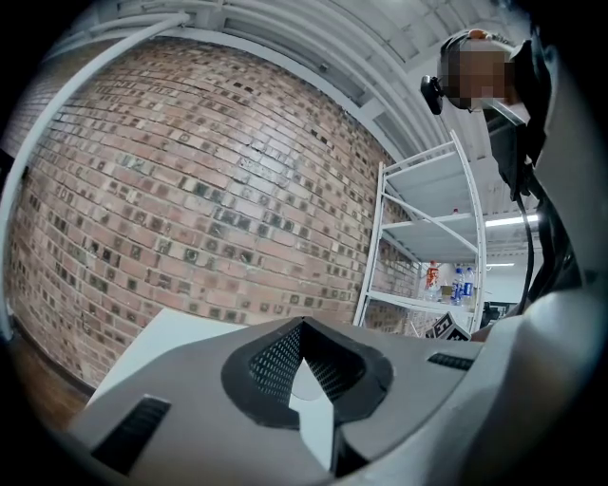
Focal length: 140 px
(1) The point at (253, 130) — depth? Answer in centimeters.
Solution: It's about 58 centimeters away.
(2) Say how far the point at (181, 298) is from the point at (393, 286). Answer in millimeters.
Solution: The distance is about 1416 millimeters.
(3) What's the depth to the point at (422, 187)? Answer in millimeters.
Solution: I'd estimate 899 millimeters.
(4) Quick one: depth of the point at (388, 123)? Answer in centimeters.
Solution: The point at (388, 123) sits about 113 centimeters away.
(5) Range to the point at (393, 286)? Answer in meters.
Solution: 1.10 meters from the camera.
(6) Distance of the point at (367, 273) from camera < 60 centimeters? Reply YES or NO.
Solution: NO
